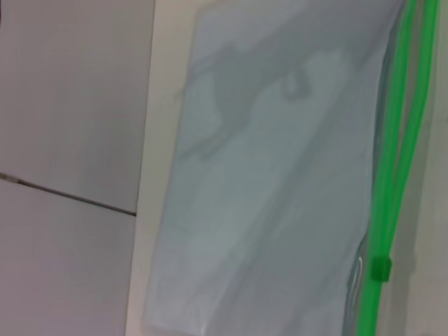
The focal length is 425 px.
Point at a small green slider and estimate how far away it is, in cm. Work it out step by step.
Position in the image: (379, 267)
Opposite edges: (380, 255), (380, 282)
Size in the image = 282 - 255 = 27 px
Actual size ≈ 1.5 cm
Distance = focal length · actual size / size in the image = 425 · 1.5 / 27 = 23.6 cm
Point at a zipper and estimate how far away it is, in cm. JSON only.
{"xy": [392, 175], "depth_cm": 26.8}
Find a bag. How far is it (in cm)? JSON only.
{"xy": [280, 175], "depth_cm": 33.0}
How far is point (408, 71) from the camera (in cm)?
28.1
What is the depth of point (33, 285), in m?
0.35
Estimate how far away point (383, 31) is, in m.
0.30
